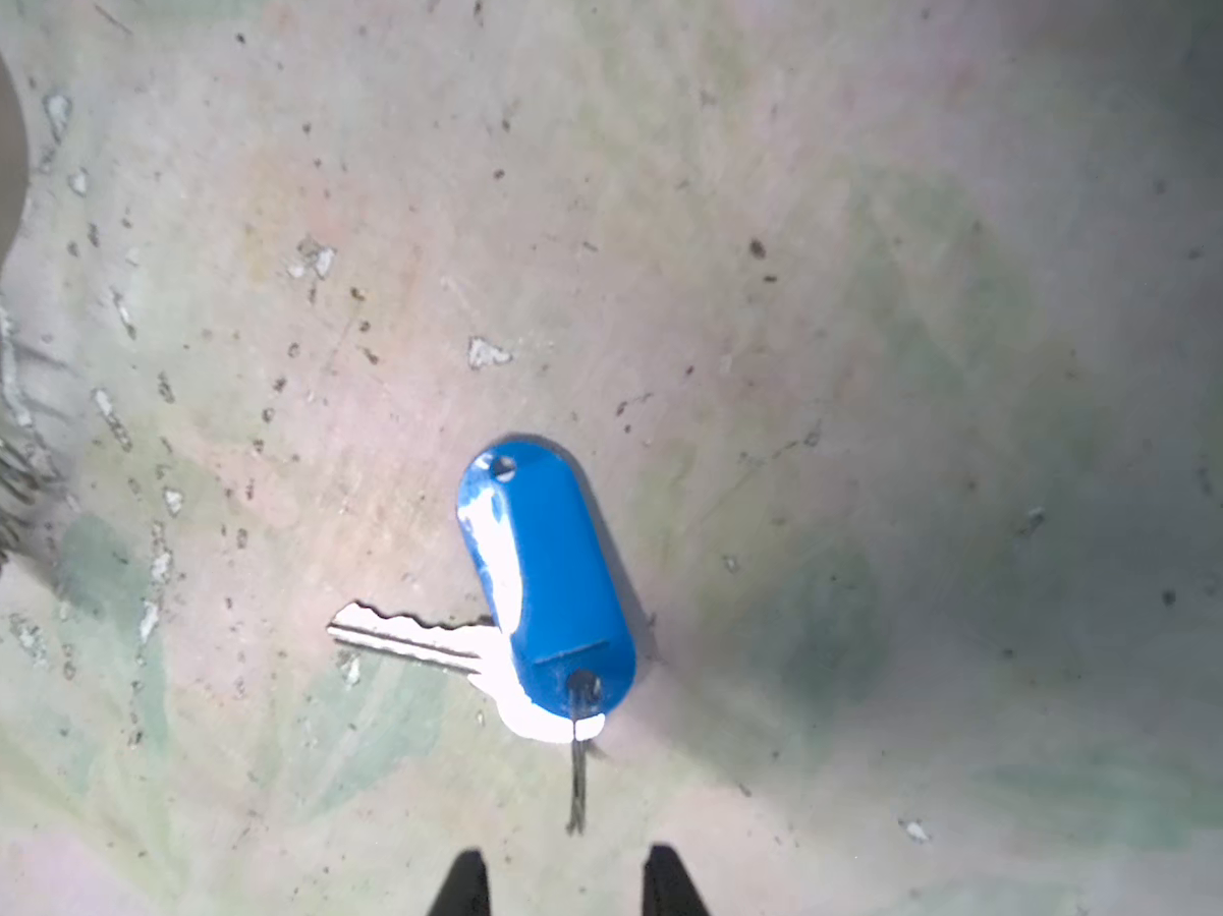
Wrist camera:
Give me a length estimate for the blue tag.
It measures roughly 4.7 cm.
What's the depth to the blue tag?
Maybe 11.5 cm.
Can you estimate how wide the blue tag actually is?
About 2.1 cm, judging by the image.
